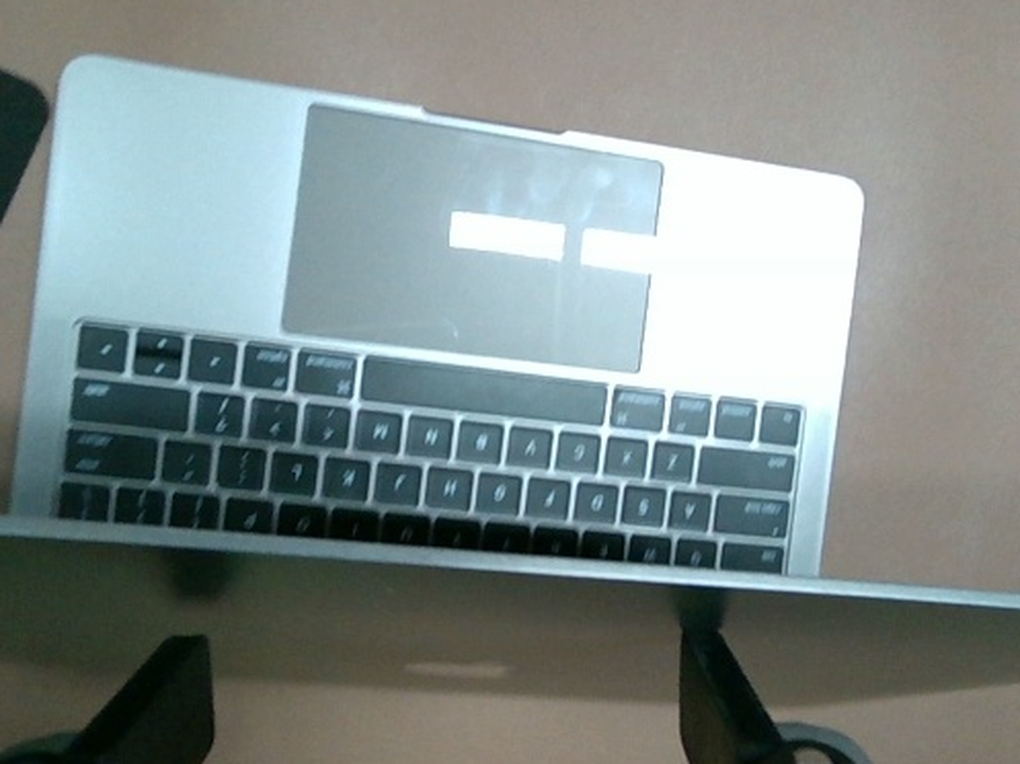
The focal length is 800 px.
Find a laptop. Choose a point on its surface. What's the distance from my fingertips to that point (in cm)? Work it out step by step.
Where the fingertips would meet: pixel (449, 650), depth ≈ 16.4 cm
Laptop: pixel (358, 325), depth ≈ 28.9 cm
Ahead = object depth - fingertip depth = 28.9 - 16.4 = 12.5 cm
Right of the fingertips ≈ -4.1 cm
Down from the fingertips ≈ -7.1 cm
Distance = sqrt(ahead^2 + right^2 + down^2) = sqrt(12.5^2 + (-4.1)^2 + (-7.1)^2) = 14.9 cm
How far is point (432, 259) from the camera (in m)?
0.293
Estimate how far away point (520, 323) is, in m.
0.297
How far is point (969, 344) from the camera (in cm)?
33.2
